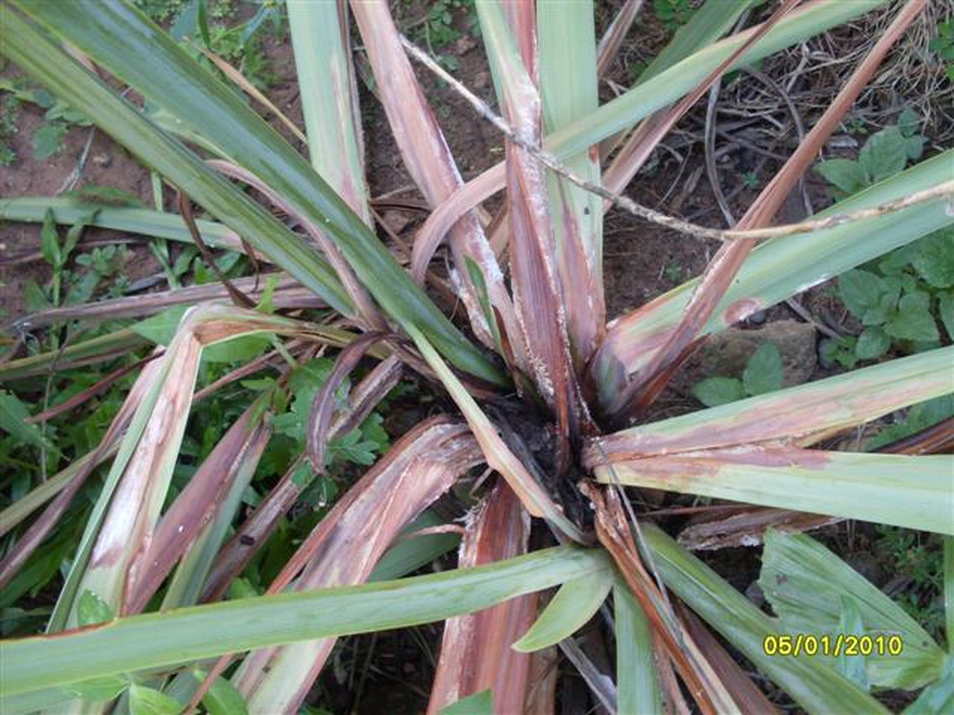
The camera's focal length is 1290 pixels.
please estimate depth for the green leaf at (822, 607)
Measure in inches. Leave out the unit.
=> 30.0
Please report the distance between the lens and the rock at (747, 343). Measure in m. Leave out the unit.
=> 1.014
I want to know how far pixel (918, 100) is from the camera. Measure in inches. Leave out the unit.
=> 41.3
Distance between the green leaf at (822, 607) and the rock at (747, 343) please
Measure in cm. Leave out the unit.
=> 29.8
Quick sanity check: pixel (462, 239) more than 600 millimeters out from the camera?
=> yep
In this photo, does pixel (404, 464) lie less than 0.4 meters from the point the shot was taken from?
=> nope
